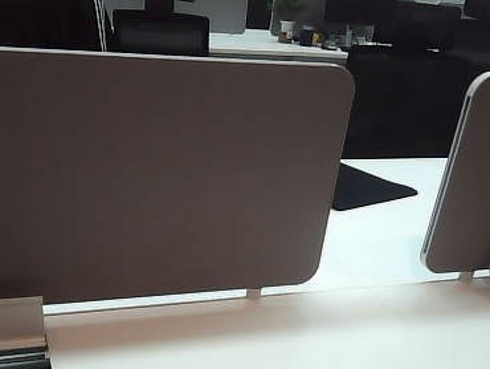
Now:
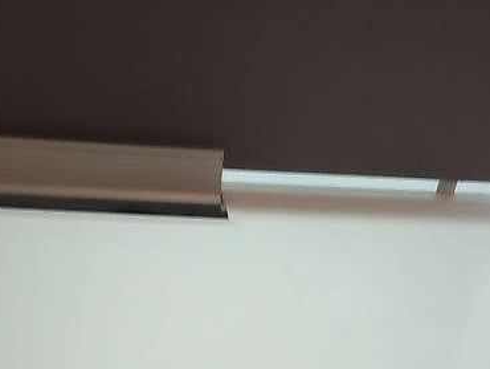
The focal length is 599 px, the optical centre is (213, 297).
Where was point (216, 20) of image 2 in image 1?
[18, 182]
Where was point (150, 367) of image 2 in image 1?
out of view
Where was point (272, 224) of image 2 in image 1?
out of view
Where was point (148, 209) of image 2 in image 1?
out of view
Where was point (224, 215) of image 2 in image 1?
out of view
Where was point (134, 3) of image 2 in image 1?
out of view
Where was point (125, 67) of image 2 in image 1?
out of view
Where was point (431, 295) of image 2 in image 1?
out of view
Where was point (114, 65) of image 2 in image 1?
out of view
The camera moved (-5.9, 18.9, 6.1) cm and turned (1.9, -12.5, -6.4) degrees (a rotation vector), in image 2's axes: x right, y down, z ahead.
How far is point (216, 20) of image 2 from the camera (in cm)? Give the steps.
Match in image 1: (18, 182)
Lens distortion: small
With the camera's turn undone = (18, 182) rotated by (-1.9, 12.5, 6.4) degrees = (168, 194)
Parallax in y = 194 - 20 = 174 px
Pixels from centre = 194 - 297 = -103 px
Depth = (focal length * move down - pixels from centre * move ahead) / parallax = (599 * 18.9 - (-103) * 6.1) / 174 = (11321.1 - (-628.3)) / 174 = 11949.4 / 174 = 68.7 cm
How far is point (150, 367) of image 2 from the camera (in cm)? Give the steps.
Match in image 1: out of view, so can't triangulate
Depth by eye: about 41.2 cm
